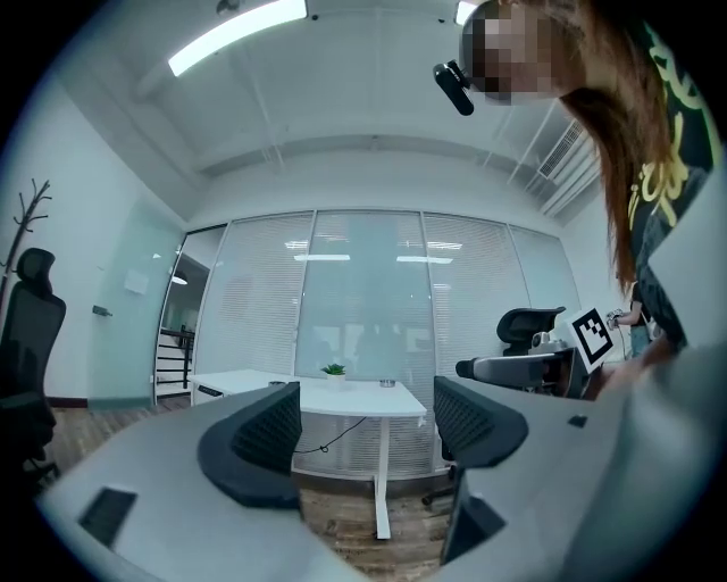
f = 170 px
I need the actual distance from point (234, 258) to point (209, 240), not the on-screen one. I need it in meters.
0.90

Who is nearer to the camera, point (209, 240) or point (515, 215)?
point (515, 215)

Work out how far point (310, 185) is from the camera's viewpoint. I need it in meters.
1.75

